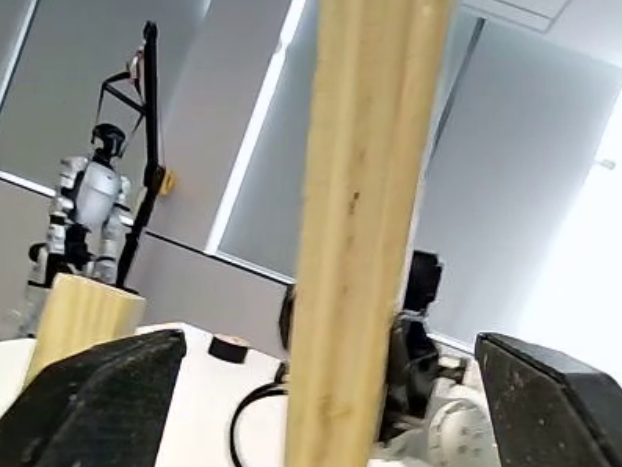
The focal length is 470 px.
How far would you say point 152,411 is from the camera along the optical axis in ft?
0.28

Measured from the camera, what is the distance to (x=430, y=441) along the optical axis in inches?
10.24

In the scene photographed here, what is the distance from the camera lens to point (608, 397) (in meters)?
0.06

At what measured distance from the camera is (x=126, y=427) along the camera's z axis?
73 millimetres

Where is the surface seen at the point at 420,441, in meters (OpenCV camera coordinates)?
(0.064, 0.121, 0.259)

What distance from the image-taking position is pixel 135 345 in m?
0.09

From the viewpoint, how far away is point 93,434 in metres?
0.06

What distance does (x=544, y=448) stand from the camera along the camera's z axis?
65 mm

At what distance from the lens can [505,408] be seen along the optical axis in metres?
0.08

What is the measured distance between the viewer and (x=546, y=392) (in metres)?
0.07

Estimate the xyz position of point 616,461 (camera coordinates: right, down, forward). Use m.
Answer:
(0.036, 0.026, 0.050)

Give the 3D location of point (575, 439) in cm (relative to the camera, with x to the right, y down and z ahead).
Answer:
(3.5, 2.7, 5.7)
